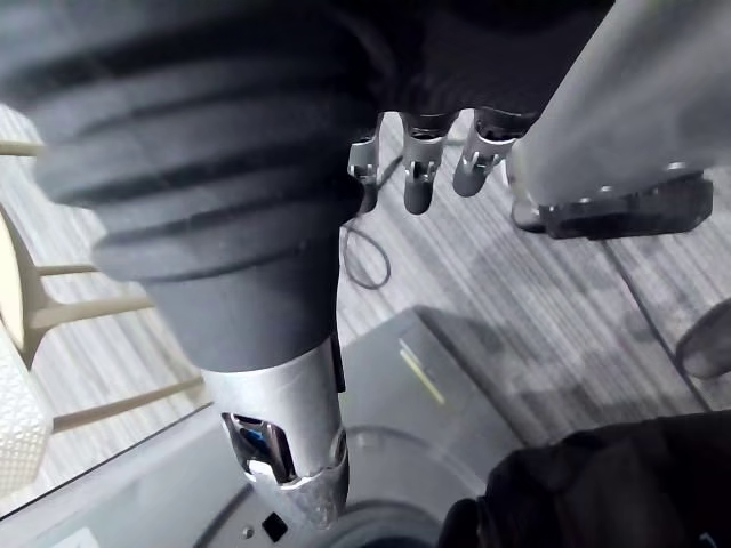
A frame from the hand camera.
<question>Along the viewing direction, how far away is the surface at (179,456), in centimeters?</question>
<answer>The estimated depth of the surface at (179,456) from the camera is 25.4 cm.</answer>
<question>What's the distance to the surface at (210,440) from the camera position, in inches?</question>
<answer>From the lens, the surface at (210,440) is about 10.8 in away.</answer>
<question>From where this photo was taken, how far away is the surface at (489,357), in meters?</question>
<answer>The estimated depth of the surface at (489,357) from the camera is 0.576 m.</answer>
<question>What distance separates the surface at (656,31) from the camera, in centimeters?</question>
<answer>The estimated depth of the surface at (656,31) from the camera is 14.7 cm.</answer>
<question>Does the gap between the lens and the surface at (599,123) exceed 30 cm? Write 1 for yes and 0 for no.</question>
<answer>0</answer>
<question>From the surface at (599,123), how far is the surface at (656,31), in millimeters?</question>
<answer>The distance separating the surface at (599,123) and the surface at (656,31) is roughly 72 mm.</answer>
